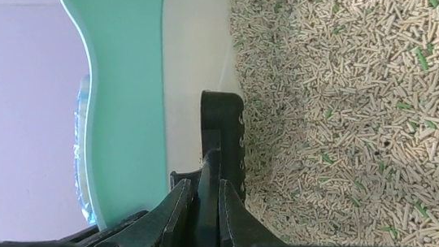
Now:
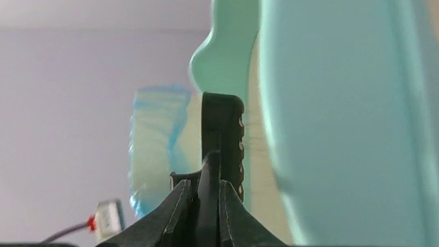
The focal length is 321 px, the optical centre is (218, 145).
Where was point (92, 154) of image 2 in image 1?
[45, 150]
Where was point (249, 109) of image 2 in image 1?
hidden
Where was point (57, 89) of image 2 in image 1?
out of view
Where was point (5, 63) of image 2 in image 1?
out of view
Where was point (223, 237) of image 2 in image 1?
on the gripper
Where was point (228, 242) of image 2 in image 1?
on the gripper
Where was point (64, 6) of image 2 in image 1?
out of view
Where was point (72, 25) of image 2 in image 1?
out of view
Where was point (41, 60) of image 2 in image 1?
out of view
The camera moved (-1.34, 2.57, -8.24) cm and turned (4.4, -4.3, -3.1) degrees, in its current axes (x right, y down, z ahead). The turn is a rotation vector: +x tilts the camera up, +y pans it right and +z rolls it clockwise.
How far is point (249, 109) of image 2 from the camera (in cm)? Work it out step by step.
Same point in image 1: hidden, so can't triangulate
Depth: about 45.4 cm
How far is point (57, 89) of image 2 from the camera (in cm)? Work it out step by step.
Same point in image 1: out of view, so can't triangulate
Depth: about 86.9 cm
